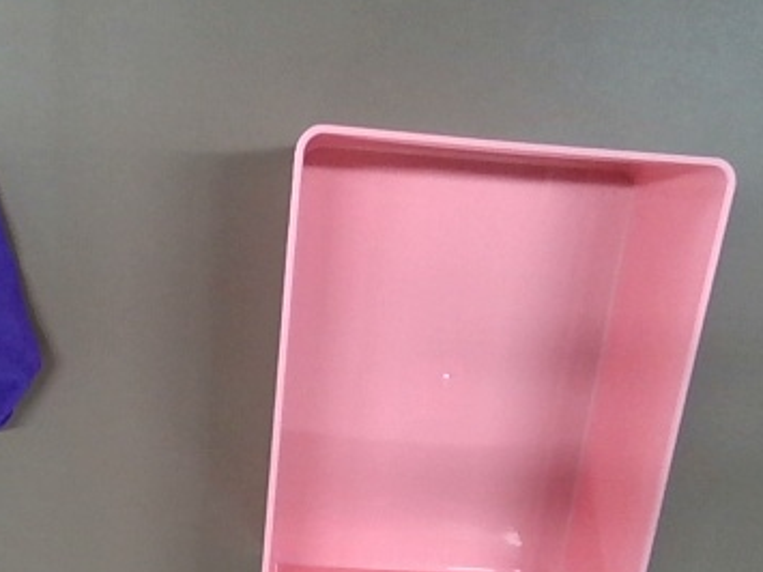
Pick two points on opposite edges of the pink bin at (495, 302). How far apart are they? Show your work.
Real span ≈ 25.3 cm
Edges: (277, 386), (680, 421)
Apparent span = √((680 - 277)² + (421 - 386)²) = 405 px
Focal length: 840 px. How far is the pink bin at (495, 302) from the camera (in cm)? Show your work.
Distance from the camera = focal length · real span / apparent span = 840 · 25.3 / 405 = 52.5 cm
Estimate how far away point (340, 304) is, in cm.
56.0
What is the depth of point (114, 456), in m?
0.591
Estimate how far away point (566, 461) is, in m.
0.598
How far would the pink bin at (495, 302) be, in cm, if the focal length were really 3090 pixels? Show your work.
Distance from the camera = focal length · real span / apparent span = 3090 · 25.3 / 405 = 193.0 cm
